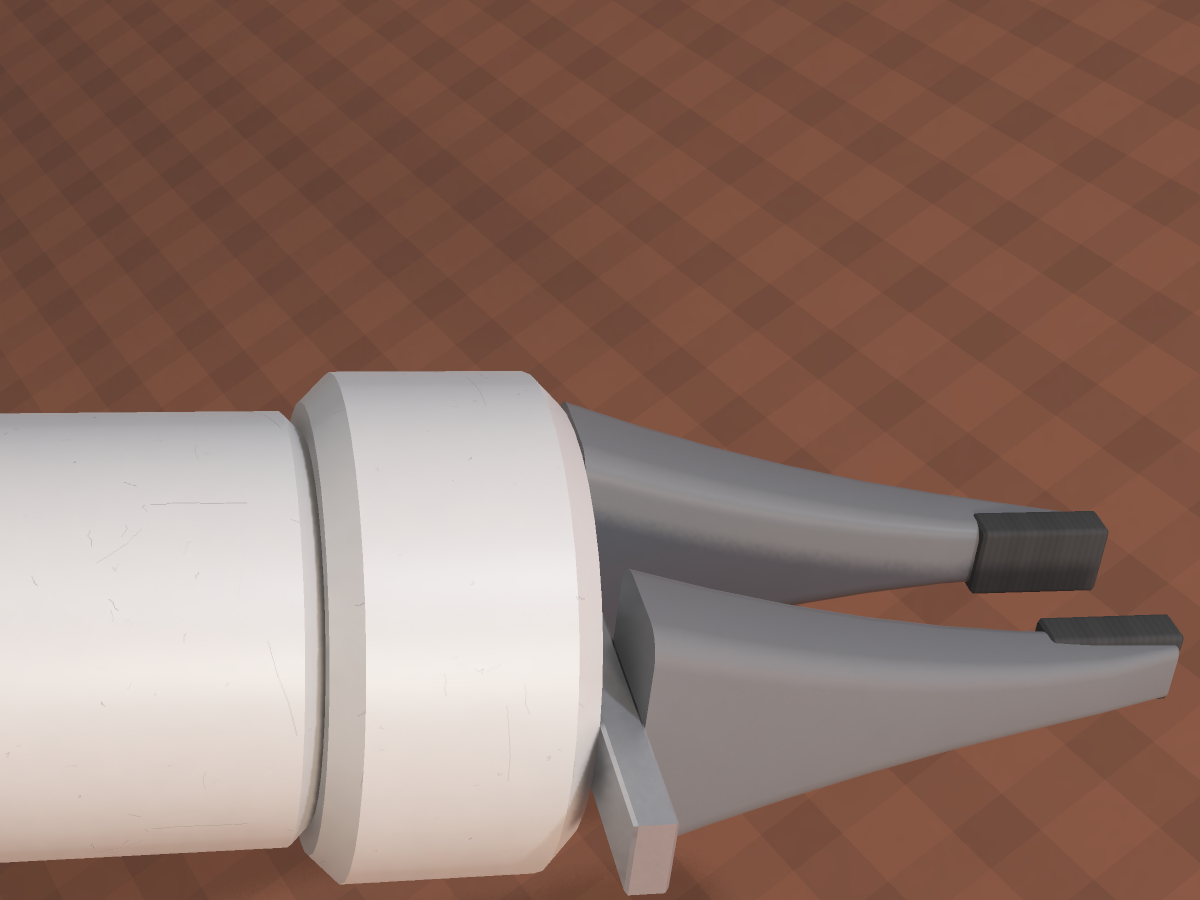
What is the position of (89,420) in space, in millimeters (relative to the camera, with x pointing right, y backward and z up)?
(-70, -313, 4)

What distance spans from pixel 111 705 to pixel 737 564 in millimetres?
105

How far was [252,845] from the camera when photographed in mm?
316

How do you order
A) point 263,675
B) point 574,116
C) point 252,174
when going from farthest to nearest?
point 252,174 → point 574,116 → point 263,675

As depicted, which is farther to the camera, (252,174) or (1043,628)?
(252,174)

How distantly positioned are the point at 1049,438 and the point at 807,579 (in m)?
0.182

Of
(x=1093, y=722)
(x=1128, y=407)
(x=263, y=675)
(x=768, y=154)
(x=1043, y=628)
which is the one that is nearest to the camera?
(x=263, y=675)

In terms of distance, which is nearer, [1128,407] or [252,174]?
[1128,407]

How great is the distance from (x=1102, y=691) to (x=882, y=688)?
3.8cm

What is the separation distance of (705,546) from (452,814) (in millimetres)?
68

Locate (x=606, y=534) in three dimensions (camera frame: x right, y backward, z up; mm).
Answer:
(1, -346, -13)

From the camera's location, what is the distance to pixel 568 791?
1.005 ft

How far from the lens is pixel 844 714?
31.9 centimetres

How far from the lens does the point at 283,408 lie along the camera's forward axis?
0.644 meters

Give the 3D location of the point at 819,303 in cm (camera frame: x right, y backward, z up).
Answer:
(5.6, -58.9, 3.8)

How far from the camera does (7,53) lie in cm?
87.0

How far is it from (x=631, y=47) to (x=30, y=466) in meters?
0.435

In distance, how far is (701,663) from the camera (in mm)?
306

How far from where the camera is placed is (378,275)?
0.672 meters

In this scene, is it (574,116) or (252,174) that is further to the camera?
(252,174)

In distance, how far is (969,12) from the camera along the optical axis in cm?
65.4

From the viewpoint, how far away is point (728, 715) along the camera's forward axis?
1.022ft

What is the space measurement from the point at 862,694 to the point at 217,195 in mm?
465
